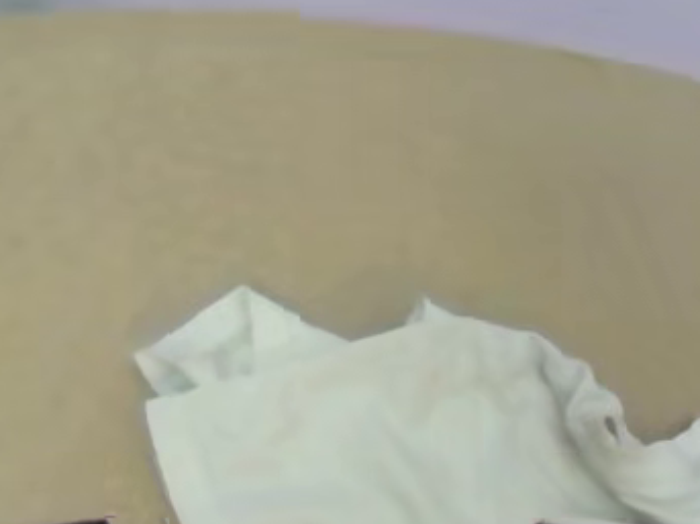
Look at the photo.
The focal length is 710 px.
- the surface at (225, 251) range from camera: 39.4cm.
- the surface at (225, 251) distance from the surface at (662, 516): 30.0cm.
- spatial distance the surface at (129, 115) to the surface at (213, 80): 6.2cm.
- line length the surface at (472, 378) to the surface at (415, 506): 8.1cm.
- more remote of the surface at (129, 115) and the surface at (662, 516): The surface at (129, 115).
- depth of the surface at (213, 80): 45.5cm.
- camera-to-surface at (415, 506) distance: 34.2cm.
